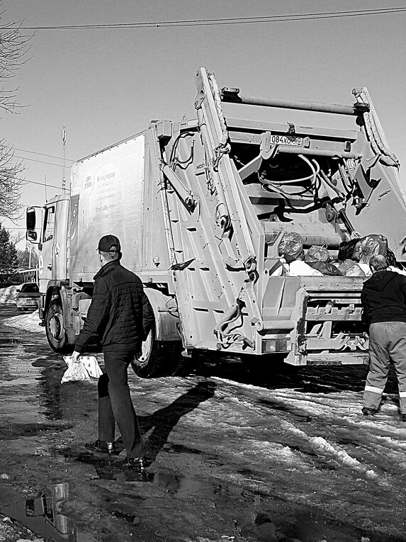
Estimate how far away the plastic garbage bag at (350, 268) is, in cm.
753.9
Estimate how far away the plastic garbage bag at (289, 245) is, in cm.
734.4
